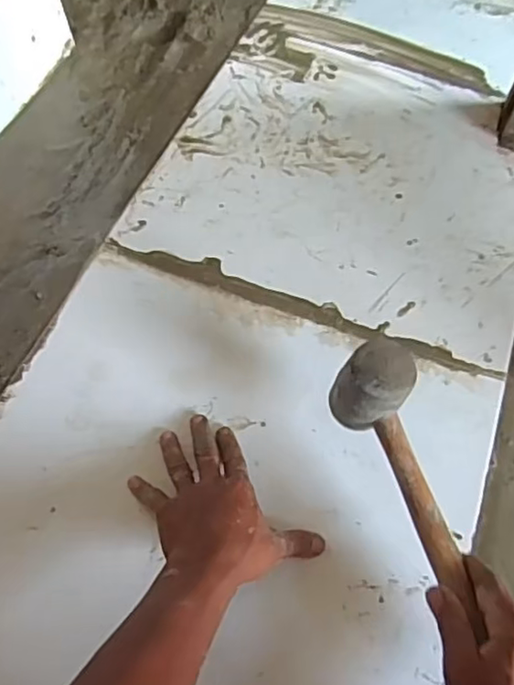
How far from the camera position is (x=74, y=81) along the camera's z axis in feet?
3.165

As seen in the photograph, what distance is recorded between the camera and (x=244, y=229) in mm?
775

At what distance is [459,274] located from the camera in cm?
76.1

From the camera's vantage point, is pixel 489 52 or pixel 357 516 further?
pixel 489 52

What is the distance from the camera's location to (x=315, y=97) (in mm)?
917

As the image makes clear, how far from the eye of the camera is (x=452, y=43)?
1.008 m

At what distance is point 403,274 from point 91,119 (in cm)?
50.3

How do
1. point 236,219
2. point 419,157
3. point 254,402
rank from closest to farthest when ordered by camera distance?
point 254,402, point 236,219, point 419,157

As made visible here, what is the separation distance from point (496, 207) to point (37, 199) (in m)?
0.609

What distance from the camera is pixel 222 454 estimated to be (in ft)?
1.976

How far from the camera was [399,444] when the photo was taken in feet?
1.705

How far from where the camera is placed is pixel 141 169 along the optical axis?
828 millimetres

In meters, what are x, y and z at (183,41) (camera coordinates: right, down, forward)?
(-0.115, -0.468, 0.989)

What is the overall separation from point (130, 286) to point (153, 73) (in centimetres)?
41.4

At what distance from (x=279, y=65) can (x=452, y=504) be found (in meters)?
0.690

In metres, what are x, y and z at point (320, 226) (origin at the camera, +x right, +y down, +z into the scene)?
(0.081, -0.146, 0.790)

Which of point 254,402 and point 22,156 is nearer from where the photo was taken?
point 254,402

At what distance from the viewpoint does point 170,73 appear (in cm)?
94.6

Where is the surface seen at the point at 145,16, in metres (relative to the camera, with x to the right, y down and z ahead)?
(-0.182, -0.534, 1.041)

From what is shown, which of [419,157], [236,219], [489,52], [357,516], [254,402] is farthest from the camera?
[489,52]

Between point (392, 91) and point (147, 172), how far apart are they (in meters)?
0.391

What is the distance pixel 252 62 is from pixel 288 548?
0.732 meters

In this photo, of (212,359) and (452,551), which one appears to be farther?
(212,359)
